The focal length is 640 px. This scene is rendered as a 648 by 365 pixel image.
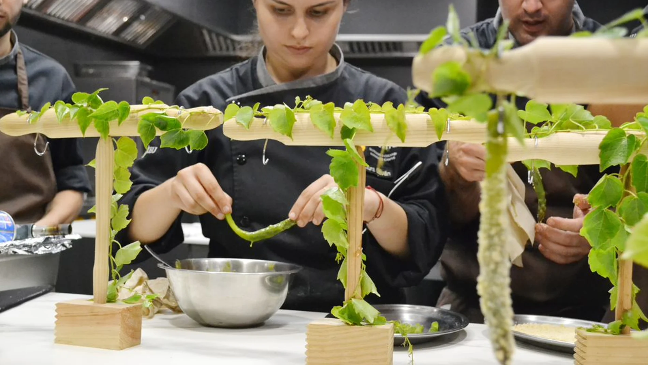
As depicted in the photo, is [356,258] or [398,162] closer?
[356,258]

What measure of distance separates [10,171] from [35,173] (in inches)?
3.2

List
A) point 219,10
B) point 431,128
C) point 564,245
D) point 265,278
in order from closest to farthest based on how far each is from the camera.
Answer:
point 431,128, point 265,278, point 564,245, point 219,10

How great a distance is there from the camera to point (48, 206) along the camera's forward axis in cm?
230

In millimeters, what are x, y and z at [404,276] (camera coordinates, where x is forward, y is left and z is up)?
(1743, -220, -257)

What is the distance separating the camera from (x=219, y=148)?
1821 mm

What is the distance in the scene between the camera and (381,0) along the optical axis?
469 centimetres

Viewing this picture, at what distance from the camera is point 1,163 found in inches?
87.0

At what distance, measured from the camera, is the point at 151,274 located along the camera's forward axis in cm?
298

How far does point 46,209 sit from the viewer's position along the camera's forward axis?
2305 millimetres

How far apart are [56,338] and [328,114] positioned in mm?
681

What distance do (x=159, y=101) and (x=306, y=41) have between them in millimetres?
568

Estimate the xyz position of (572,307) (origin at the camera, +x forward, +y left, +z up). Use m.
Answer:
(1.92, -0.75, -0.38)

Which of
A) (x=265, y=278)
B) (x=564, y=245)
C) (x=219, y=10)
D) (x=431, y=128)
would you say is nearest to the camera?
(x=431, y=128)

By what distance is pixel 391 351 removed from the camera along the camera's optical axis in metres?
1.06

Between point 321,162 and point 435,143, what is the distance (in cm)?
35

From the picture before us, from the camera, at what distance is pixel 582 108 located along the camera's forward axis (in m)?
1.10

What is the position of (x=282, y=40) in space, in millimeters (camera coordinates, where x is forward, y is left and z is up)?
(1730, 112, 387)

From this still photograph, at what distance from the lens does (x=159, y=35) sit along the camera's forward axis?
4871 millimetres

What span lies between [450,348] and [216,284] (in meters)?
0.48

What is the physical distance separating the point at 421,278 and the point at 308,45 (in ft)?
2.34

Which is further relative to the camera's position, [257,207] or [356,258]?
[257,207]

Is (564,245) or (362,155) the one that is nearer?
(362,155)
